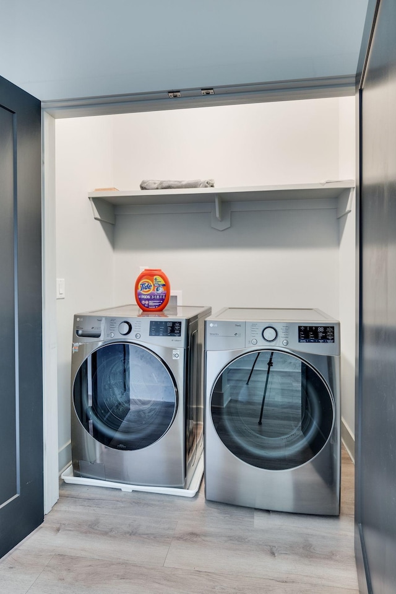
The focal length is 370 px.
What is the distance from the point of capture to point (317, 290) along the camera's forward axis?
8.27ft

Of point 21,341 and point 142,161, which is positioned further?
point 142,161

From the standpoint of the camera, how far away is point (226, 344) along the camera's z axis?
172cm

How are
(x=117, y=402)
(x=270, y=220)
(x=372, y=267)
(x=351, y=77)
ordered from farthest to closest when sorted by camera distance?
(x=270, y=220) → (x=117, y=402) → (x=351, y=77) → (x=372, y=267)

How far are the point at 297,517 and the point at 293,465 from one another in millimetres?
240

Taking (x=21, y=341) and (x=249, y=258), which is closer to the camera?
(x=21, y=341)

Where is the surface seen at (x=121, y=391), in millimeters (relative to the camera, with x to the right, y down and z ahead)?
(-392, 483, 1901)

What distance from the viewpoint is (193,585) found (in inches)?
50.8

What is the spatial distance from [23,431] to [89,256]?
117 cm

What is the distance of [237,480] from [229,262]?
55.8 inches

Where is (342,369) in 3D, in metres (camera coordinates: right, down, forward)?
(0.93, 0.47, 2.39)

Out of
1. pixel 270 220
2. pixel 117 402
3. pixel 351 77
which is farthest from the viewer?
pixel 270 220

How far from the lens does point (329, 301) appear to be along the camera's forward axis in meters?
2.51

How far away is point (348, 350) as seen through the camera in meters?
2.24

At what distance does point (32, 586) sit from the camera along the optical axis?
1276mm

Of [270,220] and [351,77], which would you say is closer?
[351,77]

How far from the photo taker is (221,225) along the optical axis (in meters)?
2.59

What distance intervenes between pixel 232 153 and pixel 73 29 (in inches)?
61.8

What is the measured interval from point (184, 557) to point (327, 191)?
205 centimetres

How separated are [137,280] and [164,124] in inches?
50.1

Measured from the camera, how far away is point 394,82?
2.22ft

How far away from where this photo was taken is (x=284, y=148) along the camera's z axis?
99.1 inches

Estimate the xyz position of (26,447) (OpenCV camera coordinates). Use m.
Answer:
(-0.70, 0.61, 1.51)
